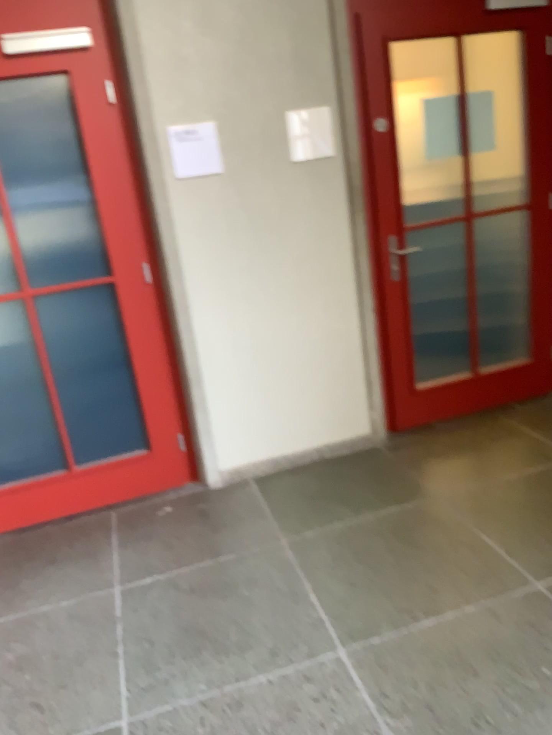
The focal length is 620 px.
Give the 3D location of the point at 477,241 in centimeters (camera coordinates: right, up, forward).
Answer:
(106, 66, 331)

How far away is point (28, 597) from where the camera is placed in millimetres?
2480

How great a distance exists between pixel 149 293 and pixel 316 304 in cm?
81

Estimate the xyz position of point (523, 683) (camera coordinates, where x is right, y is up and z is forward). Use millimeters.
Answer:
(703, -909, 1782)

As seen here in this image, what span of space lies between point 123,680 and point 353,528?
1.09 m

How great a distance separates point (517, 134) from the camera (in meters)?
3.24

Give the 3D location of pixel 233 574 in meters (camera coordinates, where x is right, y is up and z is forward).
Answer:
(-0.17, -0.82, 2.45)

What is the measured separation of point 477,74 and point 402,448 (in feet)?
6.31

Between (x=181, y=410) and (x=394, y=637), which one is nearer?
(x=394, y=637)

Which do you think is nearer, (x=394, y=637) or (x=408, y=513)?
(x=394, y=637)

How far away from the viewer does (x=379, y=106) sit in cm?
296

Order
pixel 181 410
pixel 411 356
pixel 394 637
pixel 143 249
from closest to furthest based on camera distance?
pixel 394 637 < pixel 143 249 < pixel 181 410 < pixel 411 356

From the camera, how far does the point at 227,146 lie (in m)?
2.78

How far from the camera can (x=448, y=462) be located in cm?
308

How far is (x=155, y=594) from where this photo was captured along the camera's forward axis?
2.38 metres

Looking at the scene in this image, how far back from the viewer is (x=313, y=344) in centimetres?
314

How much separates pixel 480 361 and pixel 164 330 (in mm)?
1782

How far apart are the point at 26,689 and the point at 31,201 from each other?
1892 mm

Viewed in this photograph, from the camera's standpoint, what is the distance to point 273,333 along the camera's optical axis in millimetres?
3057

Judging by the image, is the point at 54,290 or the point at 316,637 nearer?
the point at 316,637

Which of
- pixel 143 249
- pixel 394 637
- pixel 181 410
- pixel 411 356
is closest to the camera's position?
pixel 394 637

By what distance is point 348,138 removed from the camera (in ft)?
9.56

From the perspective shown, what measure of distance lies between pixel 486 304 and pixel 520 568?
1634 millimetres
